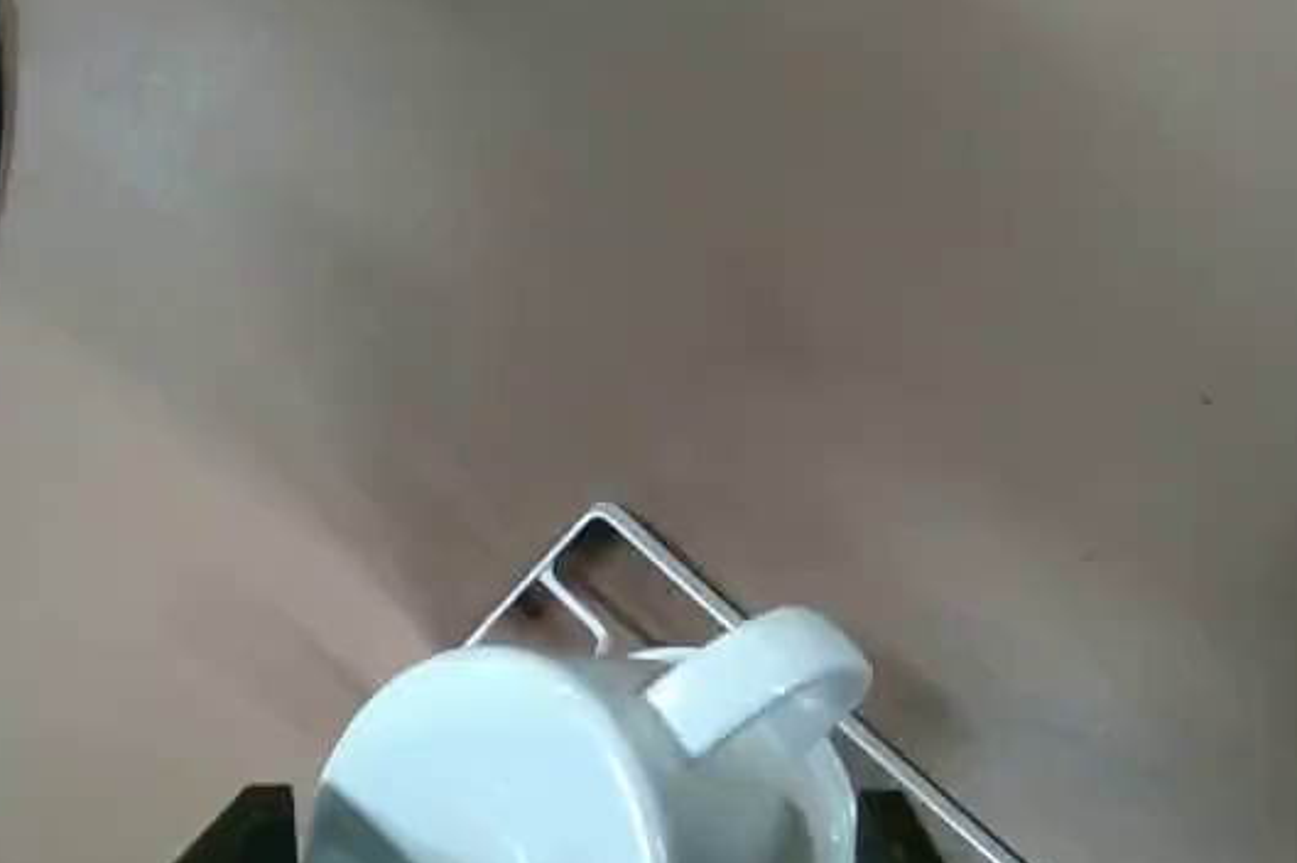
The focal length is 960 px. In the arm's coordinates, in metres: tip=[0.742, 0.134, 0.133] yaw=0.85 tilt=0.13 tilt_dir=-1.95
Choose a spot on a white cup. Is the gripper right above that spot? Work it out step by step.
White cup: pixel (582, 861)
Going straight down, the gripper lands at: (581, 804)
Error right in the picture ≈ 0.006 m
Error up in the picture ≈ 0.010 m, ignoring height (the point only appears below the landing spot because of the viewpoint)
Picture right, in the arm's axes = (cos(yaw), sin(yaw)) = (cos(0.85), sin(0.85)) = (0.660, 0.751)
Picture up, in the arm's axes = (-sin(yaw), cos(yaw)) = (-0.751, 0.660)
Move = error right · picture right + error up · picture up = 0.006 · (0.660, 0.751) + 0.010 · (-0.751, 0.660) = (-0.004, 0.011) m
New position = tip + move = (0.742, 0.134) + (-0.004, 0.011) = (0.738, 0.145) m
Distance to move = √((-0.004)² + 0.011²) = 0.012 m
Lined up (within 0.02 m)? 0.012 < 0.02, so yes
